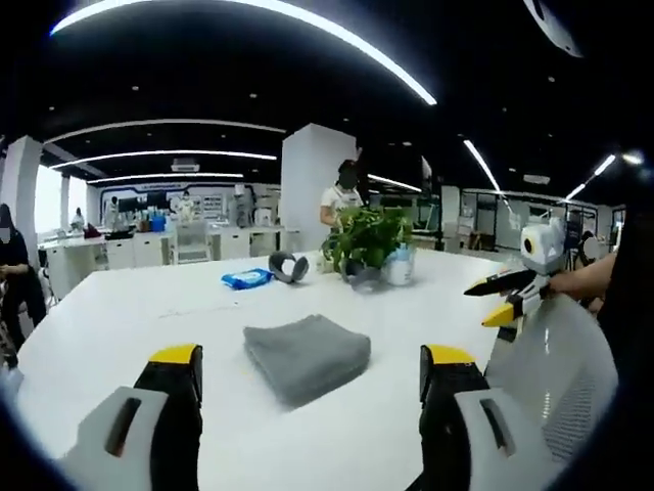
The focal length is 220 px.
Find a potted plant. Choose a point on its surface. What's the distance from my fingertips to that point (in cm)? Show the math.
Where the fingertips would meet: pixel (315, 332), depth ~ 12.4 cm
Potted plant: pixel (369, 235), depth ~ 79.1 cm
Ahead = object depth - fingertip depth = 79.1 - 12.4 = 66.7 cm
Right of the fingertips ~ 18.6 cm
Down from the fingertips ~ -9.8 cm
Distance = sqrt(ahead**2 + right**2 + down**2) = sqrt(66.7**2 + 18.6**2 + (-9.8)**2) = 69.9 cm
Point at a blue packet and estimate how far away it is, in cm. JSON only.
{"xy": [246, 280], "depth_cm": 72.2}
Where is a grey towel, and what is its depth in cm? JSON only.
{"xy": [308, 357], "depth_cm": 30.9}
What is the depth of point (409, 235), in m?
0.869
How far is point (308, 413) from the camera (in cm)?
22.7
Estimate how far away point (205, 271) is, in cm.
87.4
